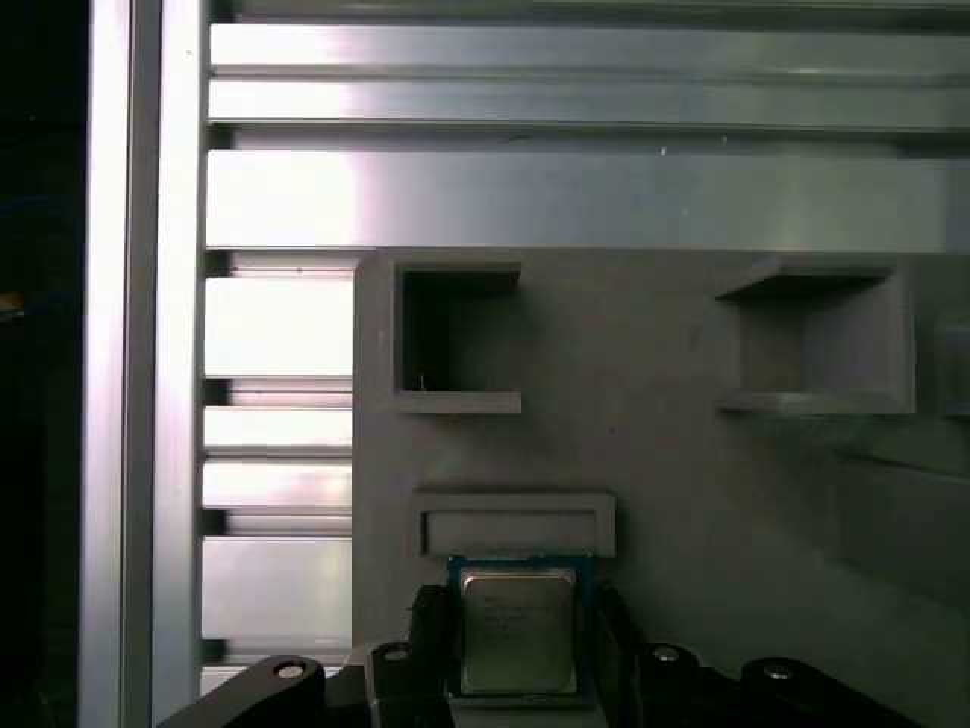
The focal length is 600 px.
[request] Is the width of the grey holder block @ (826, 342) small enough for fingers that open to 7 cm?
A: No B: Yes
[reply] B
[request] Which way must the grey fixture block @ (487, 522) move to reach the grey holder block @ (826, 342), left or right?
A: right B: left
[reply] A
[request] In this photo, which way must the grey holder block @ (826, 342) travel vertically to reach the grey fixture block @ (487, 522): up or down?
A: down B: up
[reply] A
